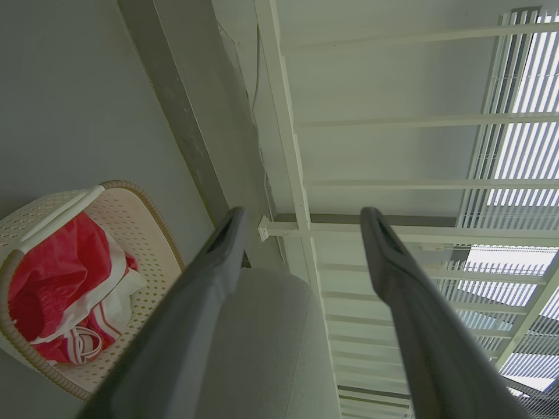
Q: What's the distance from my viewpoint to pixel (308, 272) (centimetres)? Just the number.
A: 114.8
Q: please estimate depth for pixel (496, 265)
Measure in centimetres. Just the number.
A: 102.5
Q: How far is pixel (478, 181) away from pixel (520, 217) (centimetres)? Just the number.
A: 34.4
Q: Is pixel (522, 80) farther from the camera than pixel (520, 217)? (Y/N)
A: N.
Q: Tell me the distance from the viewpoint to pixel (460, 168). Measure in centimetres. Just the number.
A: 99.0
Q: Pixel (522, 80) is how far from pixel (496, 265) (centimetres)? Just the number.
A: 66.9
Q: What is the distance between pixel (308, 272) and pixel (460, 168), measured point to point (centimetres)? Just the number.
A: 69.2
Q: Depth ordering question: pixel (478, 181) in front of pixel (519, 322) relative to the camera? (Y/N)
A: Y.
